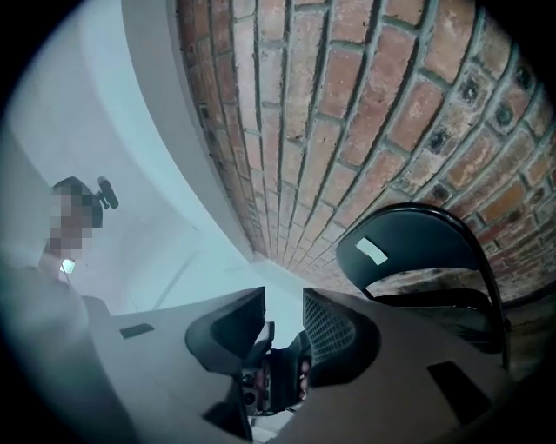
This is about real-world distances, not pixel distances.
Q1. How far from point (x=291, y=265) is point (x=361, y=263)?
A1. 0.717 metres

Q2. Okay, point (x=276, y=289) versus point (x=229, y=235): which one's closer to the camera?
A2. point (x=229, y=235)

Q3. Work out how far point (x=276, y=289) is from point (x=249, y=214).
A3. 0.862 metres

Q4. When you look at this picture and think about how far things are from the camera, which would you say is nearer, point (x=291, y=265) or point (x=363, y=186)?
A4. point (x=363, y=186)

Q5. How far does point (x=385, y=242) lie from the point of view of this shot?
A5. 0.229 metres

